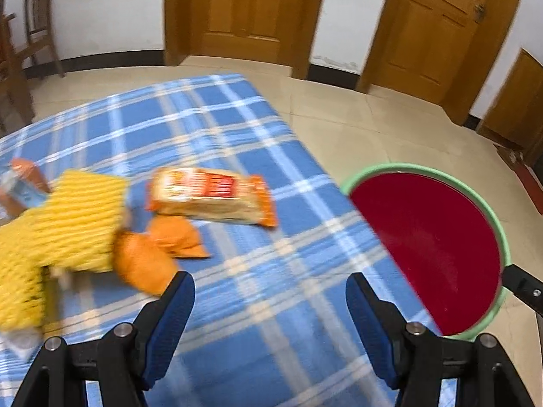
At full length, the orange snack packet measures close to 98 mm.
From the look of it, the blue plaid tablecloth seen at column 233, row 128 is 281 mm from the camera.
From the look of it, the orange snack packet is 193 mm from the camera.
